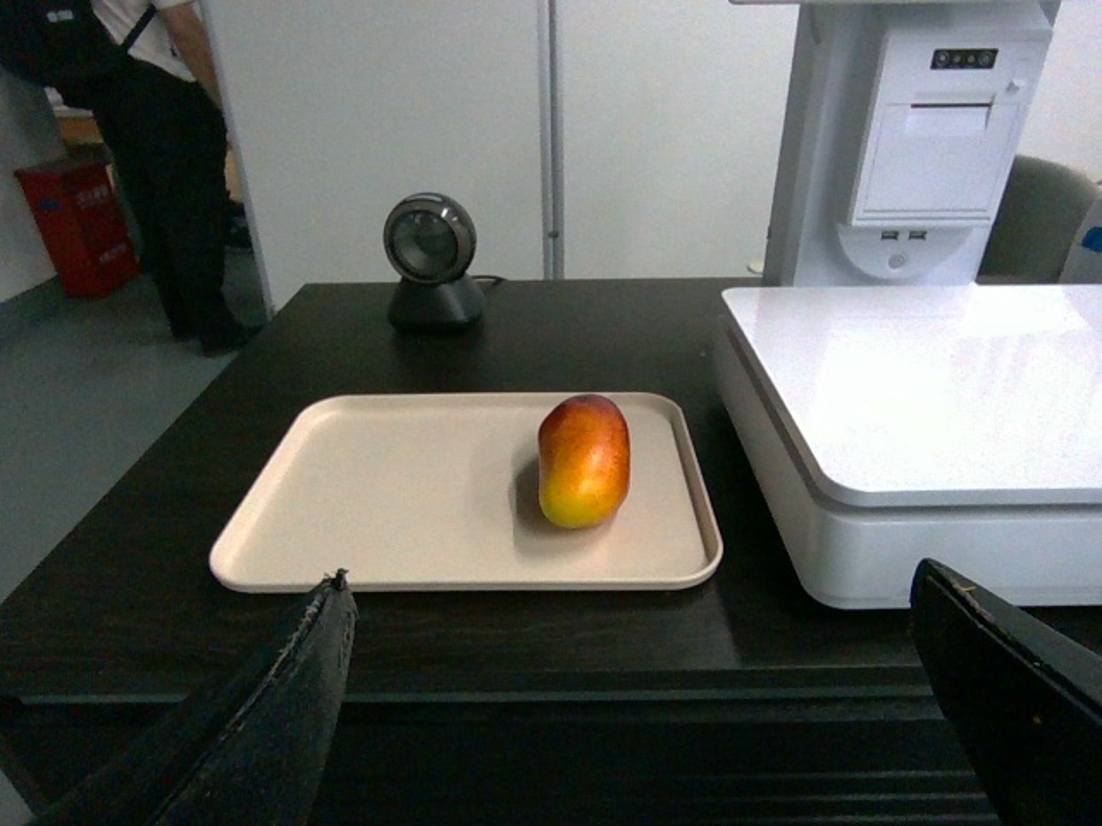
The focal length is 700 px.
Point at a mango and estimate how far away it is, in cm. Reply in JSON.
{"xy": [586, 460], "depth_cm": 42.1}
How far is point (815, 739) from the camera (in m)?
0.36
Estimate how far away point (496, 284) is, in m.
0.85
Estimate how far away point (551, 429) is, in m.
0.45
